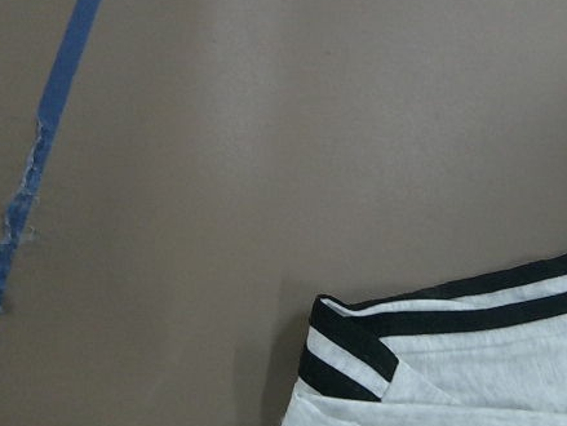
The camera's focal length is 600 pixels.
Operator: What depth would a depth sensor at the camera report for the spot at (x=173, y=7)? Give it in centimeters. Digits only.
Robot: 31
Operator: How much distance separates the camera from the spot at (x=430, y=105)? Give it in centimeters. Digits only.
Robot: 34
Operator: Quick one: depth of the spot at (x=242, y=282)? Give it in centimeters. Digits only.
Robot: 27
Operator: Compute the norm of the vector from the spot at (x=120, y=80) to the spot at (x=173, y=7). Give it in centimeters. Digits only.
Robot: 5
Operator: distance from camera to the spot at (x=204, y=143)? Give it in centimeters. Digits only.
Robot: 29
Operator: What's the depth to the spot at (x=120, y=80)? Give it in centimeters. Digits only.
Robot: 29
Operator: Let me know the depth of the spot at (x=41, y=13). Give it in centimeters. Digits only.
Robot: 29
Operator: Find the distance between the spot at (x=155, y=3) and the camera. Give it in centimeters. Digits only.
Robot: 31
